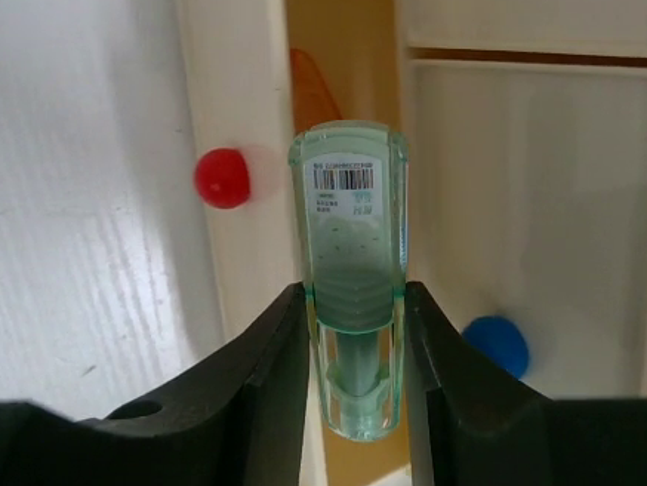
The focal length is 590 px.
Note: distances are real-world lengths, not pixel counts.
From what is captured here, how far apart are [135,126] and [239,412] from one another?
15.4 cm

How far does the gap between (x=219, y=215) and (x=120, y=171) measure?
37mm

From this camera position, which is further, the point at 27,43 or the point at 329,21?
the point at 329,21

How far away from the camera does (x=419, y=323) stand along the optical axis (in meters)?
0.109

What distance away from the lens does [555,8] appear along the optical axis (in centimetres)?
11.0

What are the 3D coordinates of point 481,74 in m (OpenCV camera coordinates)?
(0.037, -0.039, 0.133)

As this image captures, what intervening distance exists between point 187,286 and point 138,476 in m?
0.186

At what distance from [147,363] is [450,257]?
5.20 inches

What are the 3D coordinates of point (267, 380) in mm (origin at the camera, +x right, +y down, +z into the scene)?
(-8, 20, 88)

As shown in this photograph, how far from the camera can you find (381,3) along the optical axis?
0.230m

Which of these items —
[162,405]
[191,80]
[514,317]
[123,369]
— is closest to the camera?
[162,405]

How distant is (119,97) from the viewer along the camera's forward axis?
7.88 inches

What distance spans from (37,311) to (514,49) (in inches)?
6.88

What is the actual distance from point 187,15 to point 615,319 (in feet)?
0.536

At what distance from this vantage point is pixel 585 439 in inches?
1.23

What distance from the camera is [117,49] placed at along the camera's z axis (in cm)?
19.6

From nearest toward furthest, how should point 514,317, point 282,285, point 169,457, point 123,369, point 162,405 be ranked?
1. point 169,457
2. point 162,405
3. point 514,317
4. point 282,285
5. point 123,369

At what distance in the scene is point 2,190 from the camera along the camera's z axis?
192 millimetres

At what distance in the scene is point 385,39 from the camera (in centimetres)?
23.5

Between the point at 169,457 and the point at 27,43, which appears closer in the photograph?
the point at 169,457

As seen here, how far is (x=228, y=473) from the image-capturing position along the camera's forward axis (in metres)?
0.068

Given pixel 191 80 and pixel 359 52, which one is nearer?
pixel 191 80

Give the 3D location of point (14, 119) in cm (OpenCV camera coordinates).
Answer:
(-9.5, -3.8, 18.7)
